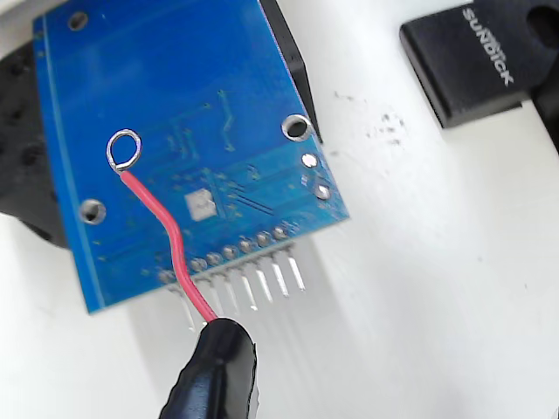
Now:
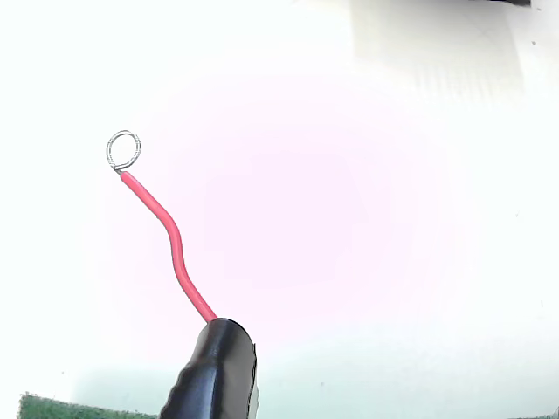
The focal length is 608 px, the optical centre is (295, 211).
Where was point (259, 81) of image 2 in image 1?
[61, 400]
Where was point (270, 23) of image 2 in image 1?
[42, 316]
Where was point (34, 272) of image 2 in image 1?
out of view
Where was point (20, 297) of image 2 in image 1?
out of view
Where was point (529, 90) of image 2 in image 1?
[353, 298]
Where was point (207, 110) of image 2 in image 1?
out of view
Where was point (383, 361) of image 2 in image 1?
out of view
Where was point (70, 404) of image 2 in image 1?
out of view
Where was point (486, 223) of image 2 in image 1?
out of view
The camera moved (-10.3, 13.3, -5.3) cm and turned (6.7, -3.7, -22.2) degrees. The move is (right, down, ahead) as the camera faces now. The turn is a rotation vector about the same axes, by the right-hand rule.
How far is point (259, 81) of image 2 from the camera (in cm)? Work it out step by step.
In image 1: (61, 400)
Lens distortion: too large to triangulate
Depth ≈ 29.0 cm
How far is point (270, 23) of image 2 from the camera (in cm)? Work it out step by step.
In image 1: (42, 316)
Lens distortion: too large to triangulate
Depth ≈ 30.8 cm
